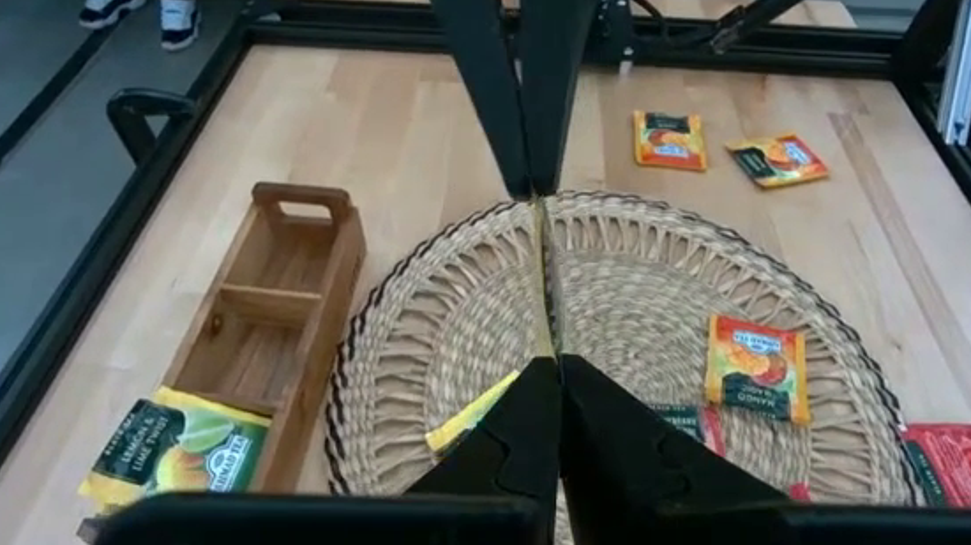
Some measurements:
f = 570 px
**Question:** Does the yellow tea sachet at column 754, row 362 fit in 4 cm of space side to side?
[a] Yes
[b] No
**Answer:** [b] No

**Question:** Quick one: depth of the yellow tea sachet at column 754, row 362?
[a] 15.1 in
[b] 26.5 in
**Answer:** [a] 15.1 in

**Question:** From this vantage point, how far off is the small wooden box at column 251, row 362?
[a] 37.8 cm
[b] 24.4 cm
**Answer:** [a] 37.8 cm

